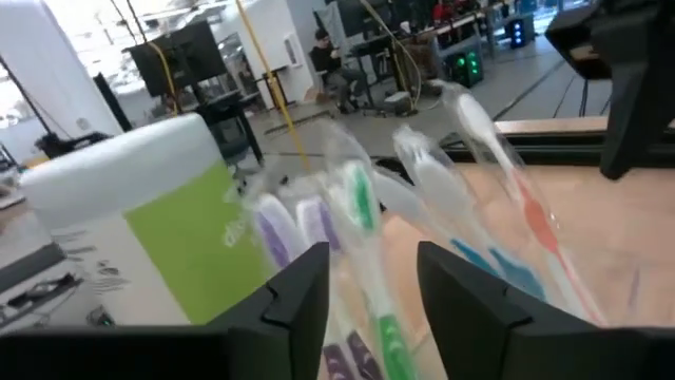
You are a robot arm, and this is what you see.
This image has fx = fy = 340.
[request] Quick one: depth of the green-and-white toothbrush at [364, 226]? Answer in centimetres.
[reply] Around 13.9 centimetres
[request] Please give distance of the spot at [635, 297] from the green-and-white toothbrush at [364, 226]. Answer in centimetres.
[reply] Around 23.6 centimetres
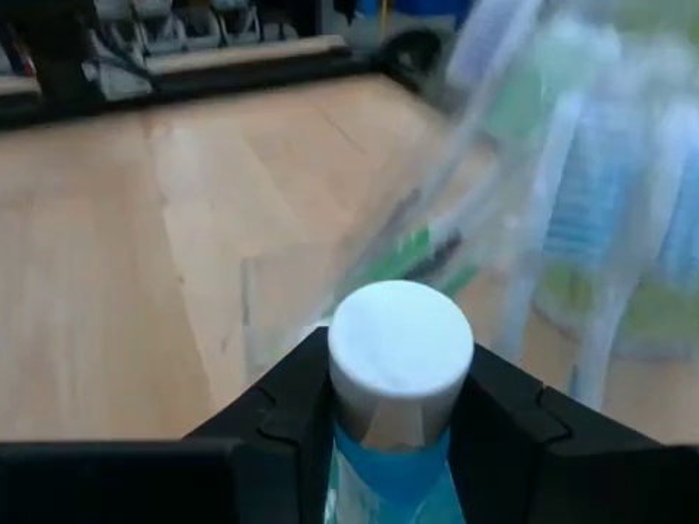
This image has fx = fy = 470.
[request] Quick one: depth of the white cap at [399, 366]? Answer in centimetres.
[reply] Around 7.4 centimetres
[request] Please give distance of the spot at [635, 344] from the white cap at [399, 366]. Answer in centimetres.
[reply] Around 22.4 centimetres
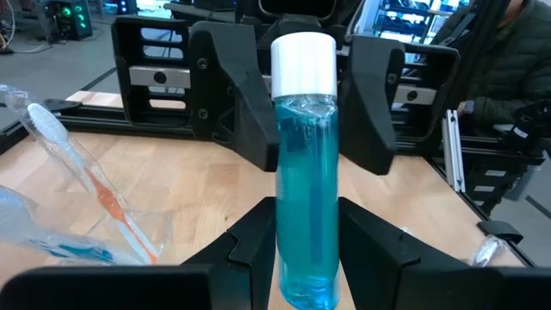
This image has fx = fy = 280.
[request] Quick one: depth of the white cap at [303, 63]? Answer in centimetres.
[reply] Around 8.7 centimetres
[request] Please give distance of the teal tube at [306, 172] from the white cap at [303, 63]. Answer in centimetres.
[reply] Around 3.4 centimetres
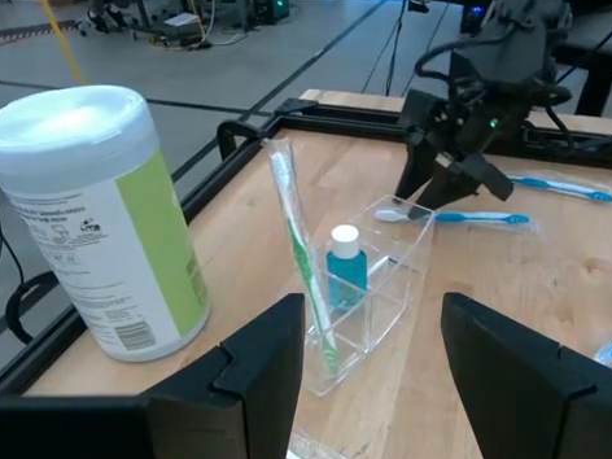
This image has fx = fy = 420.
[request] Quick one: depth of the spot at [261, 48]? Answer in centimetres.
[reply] Around 400.3 centimetres
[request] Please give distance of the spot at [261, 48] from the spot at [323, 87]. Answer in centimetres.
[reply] Around 120.0 centimetres
